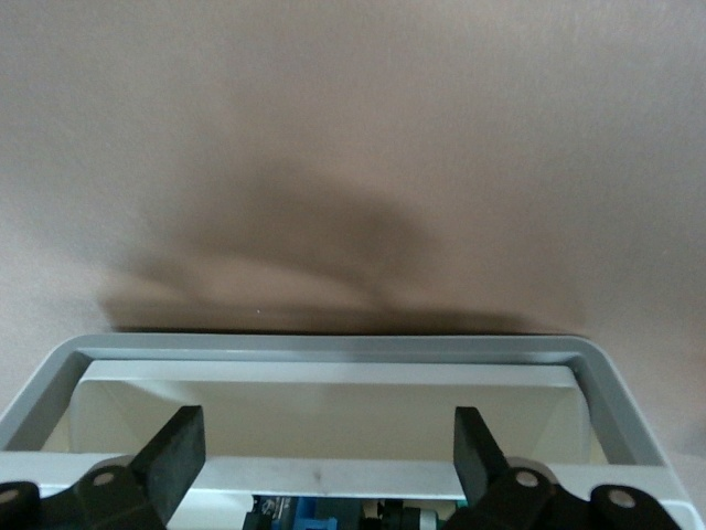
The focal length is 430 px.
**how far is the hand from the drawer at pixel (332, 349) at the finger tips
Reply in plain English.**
Distance from the claw tips to the drawer at pixel (332, 349) is estimated at 0.061m.

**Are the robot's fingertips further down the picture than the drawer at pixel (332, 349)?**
Yes.

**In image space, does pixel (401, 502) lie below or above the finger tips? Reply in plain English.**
Pixel (401, 502) appears below the finger tips in the frame.

